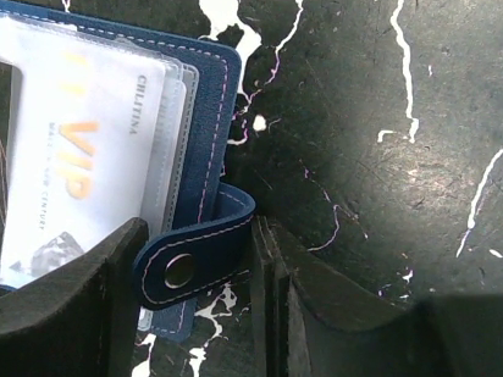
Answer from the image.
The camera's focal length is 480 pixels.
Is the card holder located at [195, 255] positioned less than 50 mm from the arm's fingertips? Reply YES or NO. YES
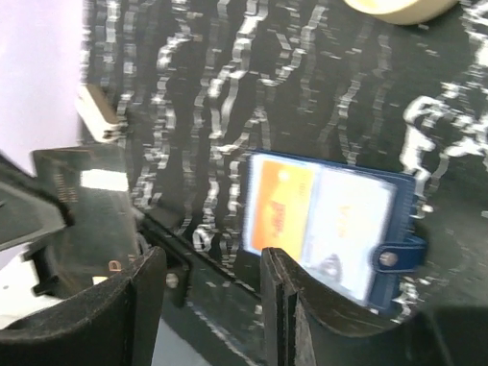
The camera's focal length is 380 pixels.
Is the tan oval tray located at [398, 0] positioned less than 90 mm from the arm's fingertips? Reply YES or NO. NO
